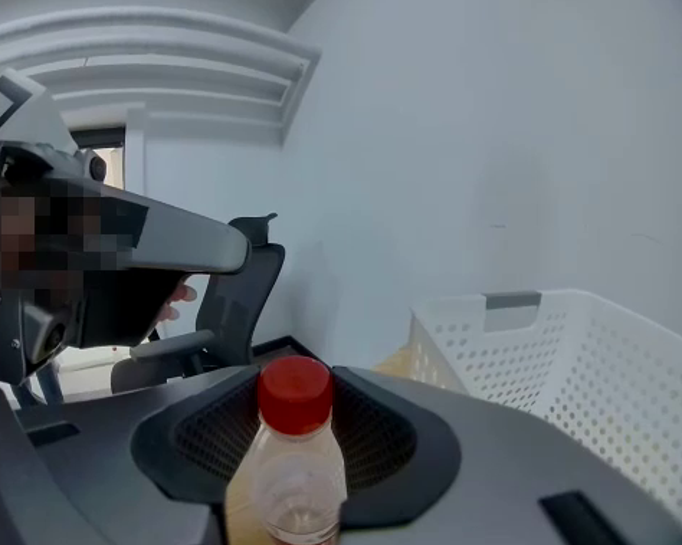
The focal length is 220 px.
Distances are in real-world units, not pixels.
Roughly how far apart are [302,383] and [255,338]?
5.383 feet

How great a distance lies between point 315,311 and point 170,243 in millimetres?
1343

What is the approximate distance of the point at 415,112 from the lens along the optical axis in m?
0.69

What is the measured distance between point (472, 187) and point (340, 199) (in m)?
0.61

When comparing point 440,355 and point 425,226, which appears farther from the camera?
point 425,226

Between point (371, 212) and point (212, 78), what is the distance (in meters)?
1.32

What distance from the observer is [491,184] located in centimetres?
58.7

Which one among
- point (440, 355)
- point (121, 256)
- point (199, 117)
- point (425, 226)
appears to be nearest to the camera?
point (121, 256)

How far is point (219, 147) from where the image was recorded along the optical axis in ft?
3.60

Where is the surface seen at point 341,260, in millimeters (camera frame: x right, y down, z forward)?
(5, -59, 1136)

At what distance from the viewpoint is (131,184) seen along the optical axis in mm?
797

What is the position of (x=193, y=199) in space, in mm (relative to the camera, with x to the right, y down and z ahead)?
(-868, -438, 1066)

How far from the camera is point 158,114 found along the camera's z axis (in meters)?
0.80

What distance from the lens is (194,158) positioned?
101.5 cm

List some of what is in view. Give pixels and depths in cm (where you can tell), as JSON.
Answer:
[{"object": "bottle", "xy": [294, 493]}, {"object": "red cap", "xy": [297, 396], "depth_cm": 8.7}]

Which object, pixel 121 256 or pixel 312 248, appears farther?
pixel 312 248

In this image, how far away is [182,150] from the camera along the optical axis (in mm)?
952

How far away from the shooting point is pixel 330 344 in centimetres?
134.0
